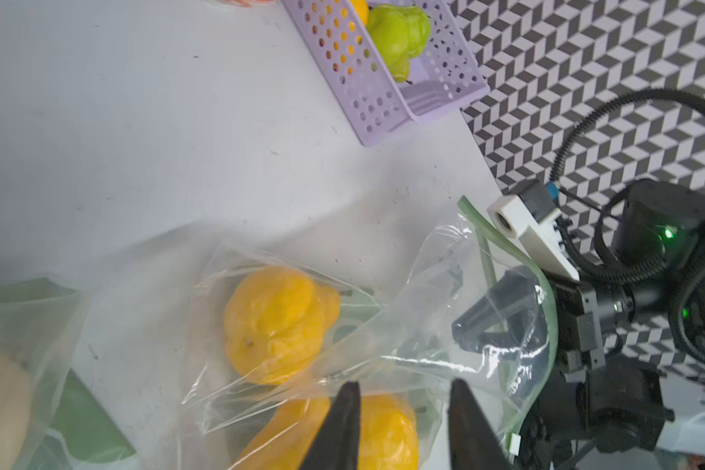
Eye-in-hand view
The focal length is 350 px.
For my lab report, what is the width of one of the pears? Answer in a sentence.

The span of one of the pears from edge to edge is 67 millimetres.

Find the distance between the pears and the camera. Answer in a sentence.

In this image, the depth of the pears is roughly 217 millimetres.

